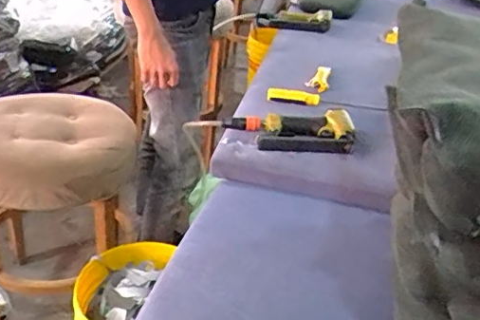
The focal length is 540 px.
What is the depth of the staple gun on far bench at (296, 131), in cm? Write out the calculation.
Edges: (221, 127), (354, 127)
Physical size ≈ 26.3 cm
Size in the image = 354 − 221 = 133 px
Distance = focal length × physical size / size in the image = 540 × 26.3 / 133 = 106.8 cm
